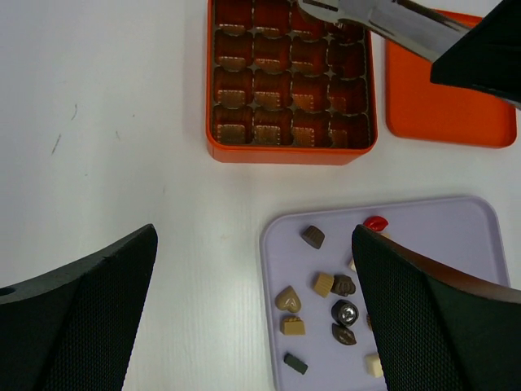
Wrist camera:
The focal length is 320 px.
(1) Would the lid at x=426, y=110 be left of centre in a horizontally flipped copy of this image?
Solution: yes
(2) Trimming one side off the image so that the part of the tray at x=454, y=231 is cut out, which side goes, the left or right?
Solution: right
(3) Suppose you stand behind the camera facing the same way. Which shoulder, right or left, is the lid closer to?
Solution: right
